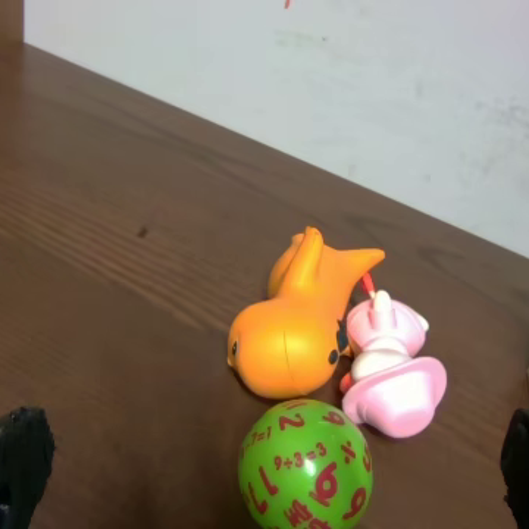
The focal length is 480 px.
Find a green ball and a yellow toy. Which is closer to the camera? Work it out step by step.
Green ball: at (306, 478), depth ≈ 21.1 cm
Yellow toy: at (284, 351), depth ≈ 27.4 cm
Depths: 21.1 < 27.4
Closer to the camera: green ball
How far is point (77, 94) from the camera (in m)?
0.586
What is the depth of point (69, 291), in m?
0.331
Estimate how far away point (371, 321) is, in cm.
32.7
